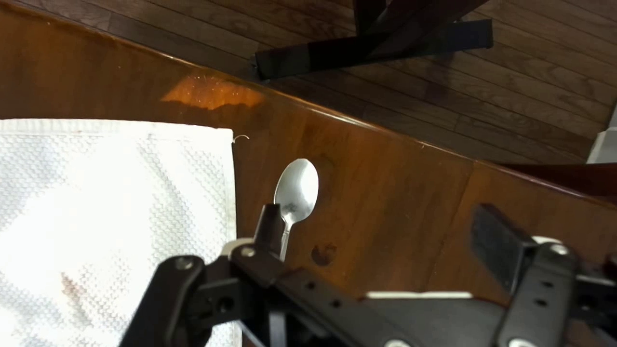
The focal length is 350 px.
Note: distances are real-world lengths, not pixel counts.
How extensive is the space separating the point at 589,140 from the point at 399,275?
1.152 metres

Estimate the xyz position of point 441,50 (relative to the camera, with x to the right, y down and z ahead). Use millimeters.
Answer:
(366, -350, 990)

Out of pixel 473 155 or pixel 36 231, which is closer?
pixel 36 231

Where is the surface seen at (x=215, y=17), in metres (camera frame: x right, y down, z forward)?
(-0.275, -0.458, 1.024)

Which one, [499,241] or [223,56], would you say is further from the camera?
[223,56]

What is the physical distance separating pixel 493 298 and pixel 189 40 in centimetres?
101.6

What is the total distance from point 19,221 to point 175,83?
16.6 cm

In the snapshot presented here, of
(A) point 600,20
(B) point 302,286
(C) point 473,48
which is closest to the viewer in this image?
(B) point 302,286

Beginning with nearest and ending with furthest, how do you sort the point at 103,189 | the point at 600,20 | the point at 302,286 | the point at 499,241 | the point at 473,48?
the point at 302,286 → the point at 499,241 → the point at 103,189 → the point at 473,48 → the point at 600,20

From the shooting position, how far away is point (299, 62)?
3.303 feet

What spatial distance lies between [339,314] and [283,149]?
21.8 cm

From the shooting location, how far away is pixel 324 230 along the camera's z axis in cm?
30.1

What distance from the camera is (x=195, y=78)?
0.913 feet

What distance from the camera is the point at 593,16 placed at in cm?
105.6

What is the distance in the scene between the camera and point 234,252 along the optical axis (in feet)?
0.375

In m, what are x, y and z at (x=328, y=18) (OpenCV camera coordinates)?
(0.050, -0.462, 1.036)

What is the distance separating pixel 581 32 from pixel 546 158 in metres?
0.385

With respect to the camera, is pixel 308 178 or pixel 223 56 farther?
pixel 223 56

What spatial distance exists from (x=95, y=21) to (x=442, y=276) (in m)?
1.141

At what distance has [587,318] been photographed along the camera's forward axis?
115 mm

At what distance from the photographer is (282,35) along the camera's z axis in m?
1.040

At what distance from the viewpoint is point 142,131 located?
0.909ft

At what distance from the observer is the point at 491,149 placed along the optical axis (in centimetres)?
110.4
